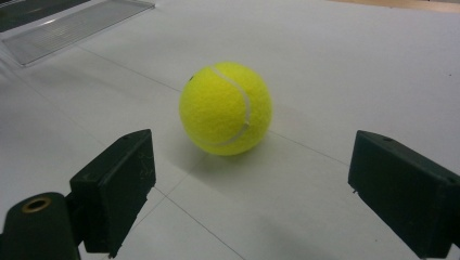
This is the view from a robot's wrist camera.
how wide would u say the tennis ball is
Around 6.2 centimetres, I'd say.
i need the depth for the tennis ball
14.2 centimetres, roughly.
